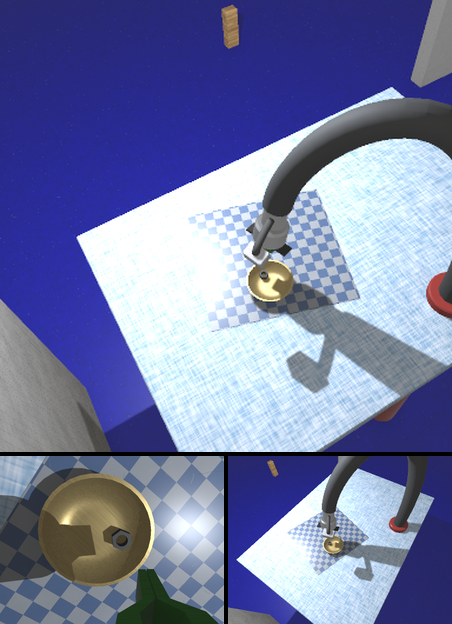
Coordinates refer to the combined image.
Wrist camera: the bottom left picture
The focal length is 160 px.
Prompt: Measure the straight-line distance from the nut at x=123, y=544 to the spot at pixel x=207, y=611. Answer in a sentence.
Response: I get 13.3 centimeters.

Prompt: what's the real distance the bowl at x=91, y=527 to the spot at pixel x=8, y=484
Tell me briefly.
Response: Around 7.7 centimeters.

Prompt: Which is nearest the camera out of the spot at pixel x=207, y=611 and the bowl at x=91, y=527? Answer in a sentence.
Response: That would be the bowl at x=91, y=527.

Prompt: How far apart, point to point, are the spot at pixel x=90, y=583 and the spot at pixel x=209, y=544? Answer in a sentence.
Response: My estimate is 12.5 centimeters.

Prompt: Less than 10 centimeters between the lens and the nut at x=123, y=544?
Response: No

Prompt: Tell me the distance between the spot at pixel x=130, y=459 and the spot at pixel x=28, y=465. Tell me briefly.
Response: Roughly 8.5 centimeters.

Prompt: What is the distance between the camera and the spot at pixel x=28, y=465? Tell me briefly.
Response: Roughly 13.5 centimeters.

